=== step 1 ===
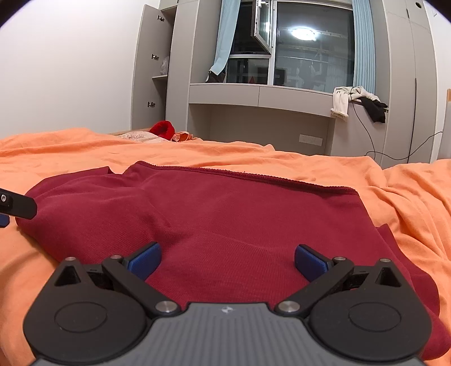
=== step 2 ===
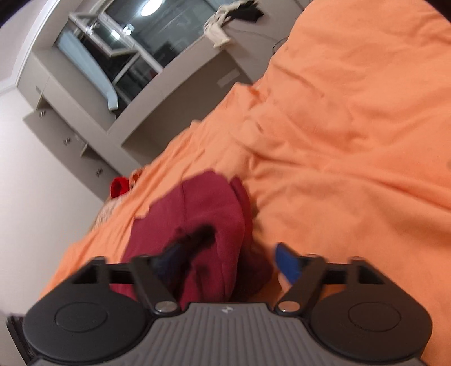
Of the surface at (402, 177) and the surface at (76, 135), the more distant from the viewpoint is the surface at (76, 135).
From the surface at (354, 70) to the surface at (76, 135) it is 2760 mm.
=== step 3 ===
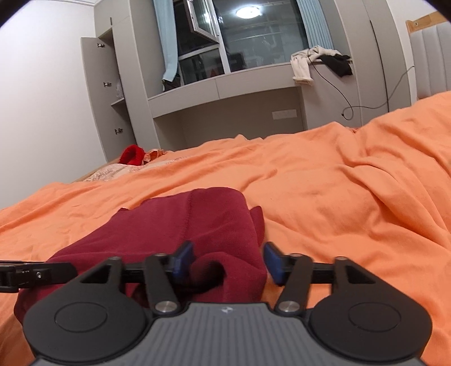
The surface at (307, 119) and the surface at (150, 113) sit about 1438 mm from each other.
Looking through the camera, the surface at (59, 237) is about 320 mm away.
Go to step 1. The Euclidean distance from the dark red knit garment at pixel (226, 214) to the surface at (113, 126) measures 2023 mm.
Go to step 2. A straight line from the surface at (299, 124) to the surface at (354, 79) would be 100 mm long.
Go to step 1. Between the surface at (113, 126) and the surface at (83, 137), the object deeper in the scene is the surface at (113, 126).
